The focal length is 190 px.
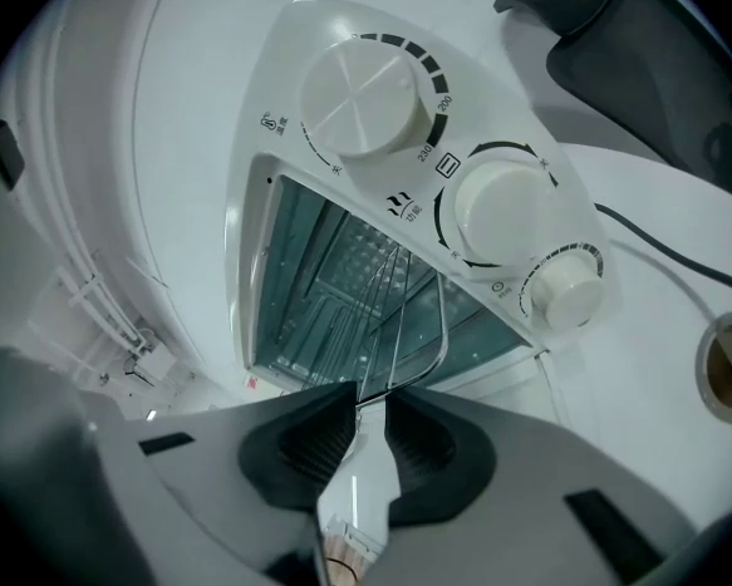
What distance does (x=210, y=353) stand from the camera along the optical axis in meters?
1.893

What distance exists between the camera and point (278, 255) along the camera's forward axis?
5.54 inches

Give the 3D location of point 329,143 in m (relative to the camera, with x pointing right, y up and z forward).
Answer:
(-0.013, 0.052, 0.055)

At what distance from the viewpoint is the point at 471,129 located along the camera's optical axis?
0.046m

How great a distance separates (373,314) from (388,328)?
69 millimetres

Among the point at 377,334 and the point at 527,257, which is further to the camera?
the point at 377,334

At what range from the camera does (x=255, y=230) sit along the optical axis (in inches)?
3.97

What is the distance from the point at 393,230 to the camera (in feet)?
0.268

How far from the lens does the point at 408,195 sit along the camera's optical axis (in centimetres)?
6.8

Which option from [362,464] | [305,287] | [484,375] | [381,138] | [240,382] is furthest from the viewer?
[240,382]

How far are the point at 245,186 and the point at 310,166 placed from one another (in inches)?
1.51

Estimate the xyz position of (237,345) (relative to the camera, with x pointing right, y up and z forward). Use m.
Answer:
(-0.164, -0.068, 0.213)

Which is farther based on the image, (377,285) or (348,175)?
(377,285)

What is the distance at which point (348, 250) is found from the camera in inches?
15.36

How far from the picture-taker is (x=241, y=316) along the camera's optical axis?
0.533 feet

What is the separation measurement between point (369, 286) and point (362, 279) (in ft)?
0.086

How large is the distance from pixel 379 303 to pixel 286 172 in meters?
0.405

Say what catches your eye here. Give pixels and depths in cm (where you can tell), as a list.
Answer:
- toaster oven (260,188): 8.3 cm
- wire rack (407,328)
